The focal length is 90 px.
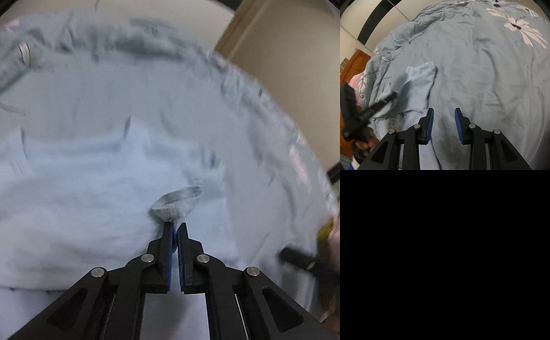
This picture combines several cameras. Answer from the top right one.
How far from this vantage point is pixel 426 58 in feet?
0.90

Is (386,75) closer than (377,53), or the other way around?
(386,75)

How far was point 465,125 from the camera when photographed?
0.268ft

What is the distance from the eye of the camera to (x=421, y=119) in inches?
3.53

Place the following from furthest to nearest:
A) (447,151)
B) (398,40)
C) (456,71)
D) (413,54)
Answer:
(398,40) > (413,54) > (456,71) > (447,151)

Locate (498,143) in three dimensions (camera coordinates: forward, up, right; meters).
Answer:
(0.048, -0.049, 0.046)

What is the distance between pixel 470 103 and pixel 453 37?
22.8cm

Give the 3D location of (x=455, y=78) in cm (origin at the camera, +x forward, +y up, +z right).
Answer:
(17.9, 1.4, 2.2)

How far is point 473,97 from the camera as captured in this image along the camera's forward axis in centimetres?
14.0

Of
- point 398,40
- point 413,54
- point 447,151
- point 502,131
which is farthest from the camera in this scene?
point 398,40

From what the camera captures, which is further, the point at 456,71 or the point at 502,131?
the point at 456,71

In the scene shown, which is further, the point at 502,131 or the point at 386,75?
the point at 386,75

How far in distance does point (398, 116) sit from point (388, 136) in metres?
0.14

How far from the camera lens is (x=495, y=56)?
0.455ft

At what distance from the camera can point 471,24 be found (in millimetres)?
241

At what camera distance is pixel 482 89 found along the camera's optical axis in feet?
0.45

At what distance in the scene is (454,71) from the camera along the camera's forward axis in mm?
188

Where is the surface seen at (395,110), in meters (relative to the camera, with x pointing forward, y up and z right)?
(0.185, -0.065, -0.128)

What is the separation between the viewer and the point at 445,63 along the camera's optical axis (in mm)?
216

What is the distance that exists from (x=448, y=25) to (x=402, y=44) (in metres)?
0.36

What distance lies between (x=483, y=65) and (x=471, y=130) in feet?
0.42

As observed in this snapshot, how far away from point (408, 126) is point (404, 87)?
9.7cm

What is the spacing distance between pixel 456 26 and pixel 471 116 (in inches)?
12.77
